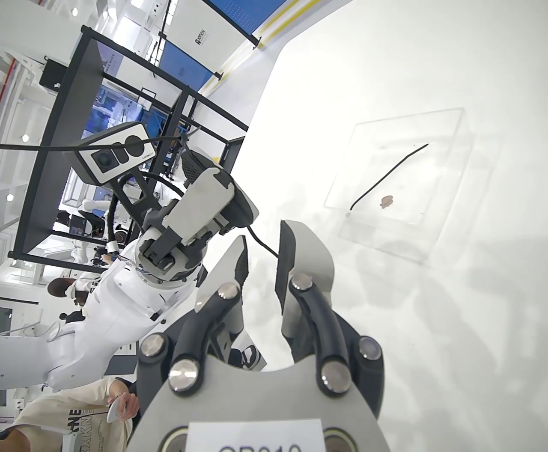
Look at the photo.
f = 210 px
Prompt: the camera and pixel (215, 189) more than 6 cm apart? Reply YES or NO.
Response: YES.

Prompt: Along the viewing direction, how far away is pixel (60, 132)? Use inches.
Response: Somewhere near 24.4 in.

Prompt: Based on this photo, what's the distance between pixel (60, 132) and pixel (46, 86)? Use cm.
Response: approx 347.4 cm

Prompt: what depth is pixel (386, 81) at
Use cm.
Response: I'd say 24.4 cm.

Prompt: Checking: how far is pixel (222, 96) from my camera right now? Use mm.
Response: Depth: 3424 mm.

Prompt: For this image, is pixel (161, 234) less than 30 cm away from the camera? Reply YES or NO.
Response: YES.

